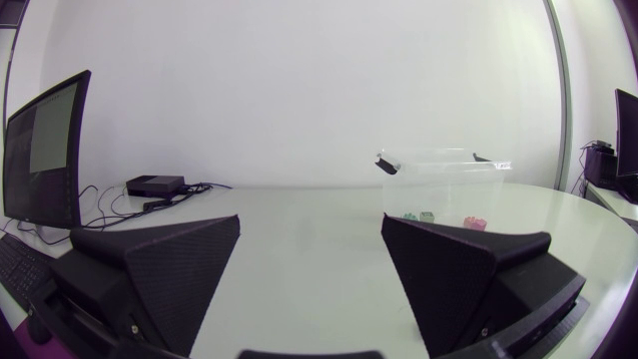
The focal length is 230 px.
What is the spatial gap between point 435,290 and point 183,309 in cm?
8.4

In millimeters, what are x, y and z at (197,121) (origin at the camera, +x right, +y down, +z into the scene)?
(-458, -212, 752)

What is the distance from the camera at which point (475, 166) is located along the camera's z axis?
0.34 metres

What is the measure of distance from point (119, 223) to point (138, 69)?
68.8 cm

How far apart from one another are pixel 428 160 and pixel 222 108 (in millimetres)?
692

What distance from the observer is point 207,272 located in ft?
0.24

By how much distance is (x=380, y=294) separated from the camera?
12.01 inches

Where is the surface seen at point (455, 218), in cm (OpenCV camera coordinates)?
(28.1, 8.4, 40.5)

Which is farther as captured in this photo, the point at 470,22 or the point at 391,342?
the point at 470,22

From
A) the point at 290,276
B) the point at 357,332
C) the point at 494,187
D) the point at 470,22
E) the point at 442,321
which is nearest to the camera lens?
the point at 442,321

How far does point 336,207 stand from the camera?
648 mm

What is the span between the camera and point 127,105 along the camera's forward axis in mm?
719

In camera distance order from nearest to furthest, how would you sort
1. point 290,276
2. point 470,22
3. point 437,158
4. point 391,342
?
point 391,342, point 290,276, point 437,158, point 470,22

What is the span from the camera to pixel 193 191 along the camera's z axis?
0.74 m

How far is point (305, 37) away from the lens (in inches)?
26.63

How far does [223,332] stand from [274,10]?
2.980 ft

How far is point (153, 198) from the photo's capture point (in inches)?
26.26

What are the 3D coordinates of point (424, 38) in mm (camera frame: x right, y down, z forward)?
(407, -521, 671)

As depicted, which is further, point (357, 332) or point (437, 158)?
point (437, 158)

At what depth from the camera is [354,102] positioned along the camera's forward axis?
0.74m

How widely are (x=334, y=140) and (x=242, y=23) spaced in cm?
55.8

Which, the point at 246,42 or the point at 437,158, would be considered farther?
the point at 246,42

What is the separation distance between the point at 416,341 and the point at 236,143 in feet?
2.55
